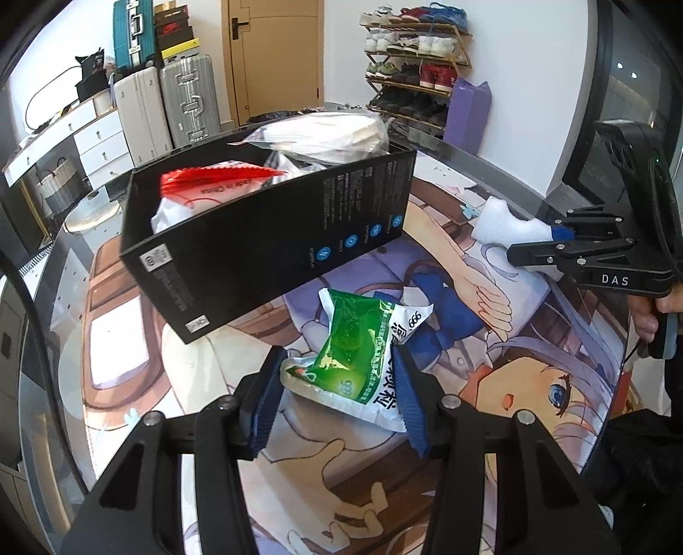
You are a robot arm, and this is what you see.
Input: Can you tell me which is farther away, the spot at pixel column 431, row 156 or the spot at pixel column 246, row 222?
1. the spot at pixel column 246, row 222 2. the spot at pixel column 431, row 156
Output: 2. the spot at pixel column 431, row 156
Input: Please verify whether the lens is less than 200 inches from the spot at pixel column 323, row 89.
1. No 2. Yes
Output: 2. Yes
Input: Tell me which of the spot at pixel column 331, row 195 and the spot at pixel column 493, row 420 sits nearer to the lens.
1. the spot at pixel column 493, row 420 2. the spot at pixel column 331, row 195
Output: 1. the spot at pixel column 493, row 420
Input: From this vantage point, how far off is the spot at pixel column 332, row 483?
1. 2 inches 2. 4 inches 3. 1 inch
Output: 2. 4 inches
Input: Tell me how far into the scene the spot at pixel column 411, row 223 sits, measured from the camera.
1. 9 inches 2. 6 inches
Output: 1. 9 inches
